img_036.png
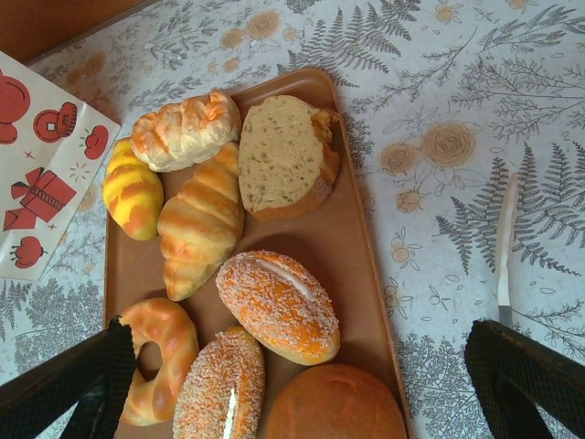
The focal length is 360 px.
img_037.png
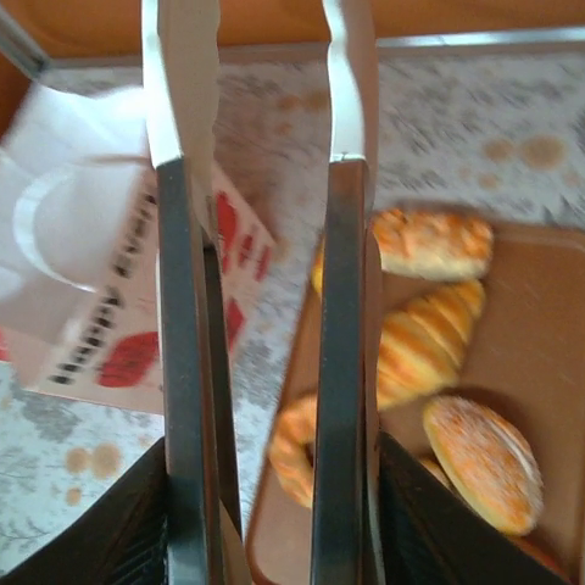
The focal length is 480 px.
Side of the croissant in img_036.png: left.
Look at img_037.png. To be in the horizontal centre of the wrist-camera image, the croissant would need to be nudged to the left.
